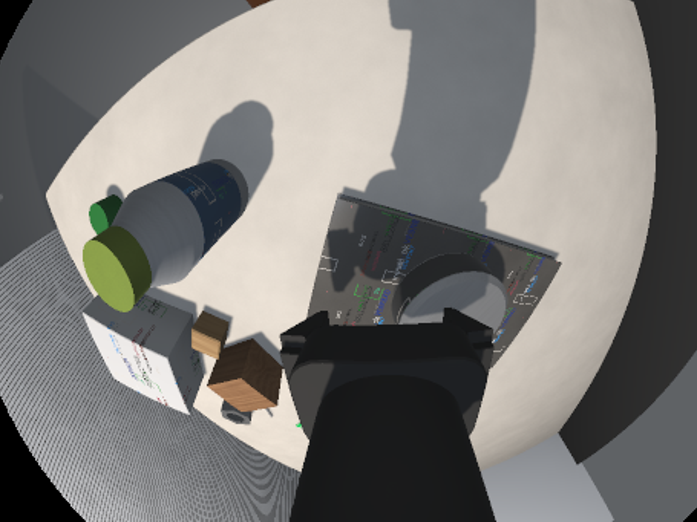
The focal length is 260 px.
which way in the cam pic up or down so the jaws face the can located at (449, 290)
Tell me briefly. Answer: Should be up.
Relative to the hand, does the block located at (247, 377) fall on the left or right? Answer in a sentence. Answer: It's left for the block located at (247, 377).
Looking at the image, is the bottle located at (164, 231) situated on the gripper's left or right? Tell me briefly. Answer: Left!
Left or right of the claw is the box located at (149, 349)? Answer in a sentence. Answer: I'm going with left.
how far do I still have to push forward to be even with the block located at (247, 377)
Tell me briefly. Answer: The block located at (247, 377): 0.5 centimetres.
Robot: what's my move to the book located at (400, 245) in my own frame, on all axes? Answer in a sentence. Answer: I'd say 1.0 centimetres to the right, 4.2 centimetres up and 2.8 centimetres forward.
Tool tip moves 8.4 centimetres along its heading. Still short of the nut located at (235, 418) afterwards? Answer: No
How much should the claw move across and up or down to aim at the cylinder located at (104, 213)? Answer in a sentence. Answer: Jog 21.8 centimetres to the left and 7.5 centimetres up.
